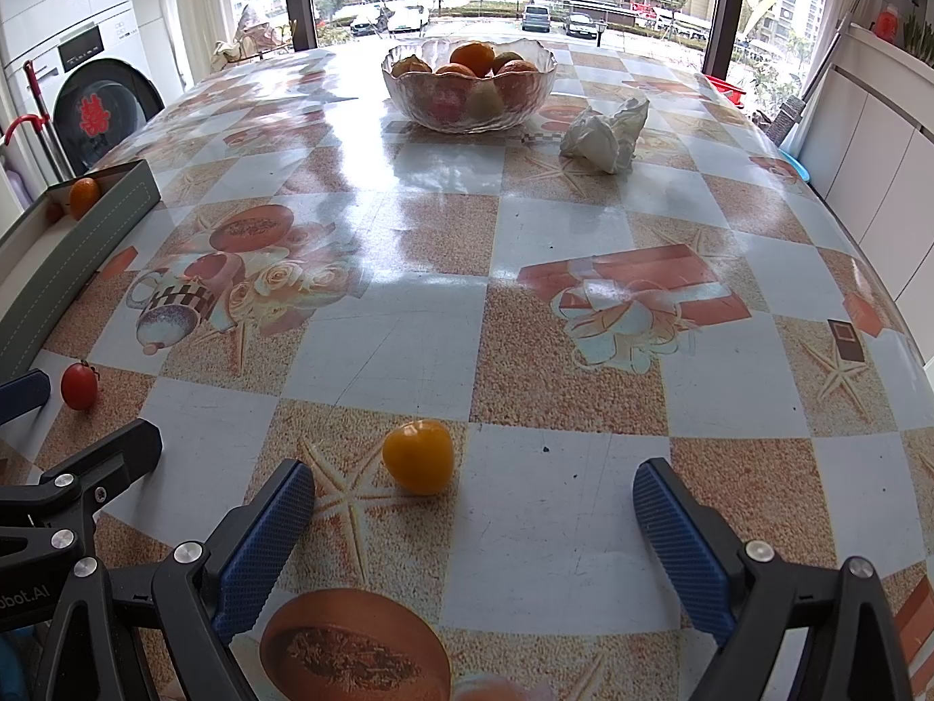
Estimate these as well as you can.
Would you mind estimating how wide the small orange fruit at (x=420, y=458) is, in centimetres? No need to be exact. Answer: 2cm
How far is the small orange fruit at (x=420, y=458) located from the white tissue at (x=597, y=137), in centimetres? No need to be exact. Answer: 19cm
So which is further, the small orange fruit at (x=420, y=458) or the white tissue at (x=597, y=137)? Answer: the white tissue
